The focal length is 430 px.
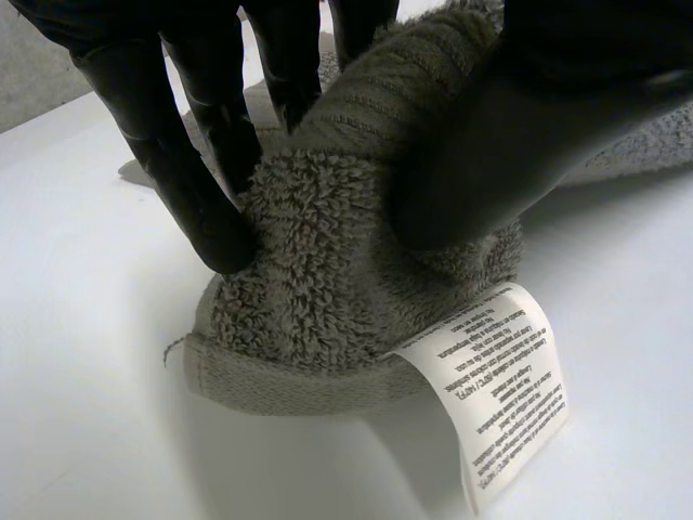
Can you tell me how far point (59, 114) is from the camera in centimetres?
50.5

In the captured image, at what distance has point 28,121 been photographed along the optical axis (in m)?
0.519

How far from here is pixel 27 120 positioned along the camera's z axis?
1.717 feet

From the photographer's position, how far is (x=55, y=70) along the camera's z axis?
52.2 cm
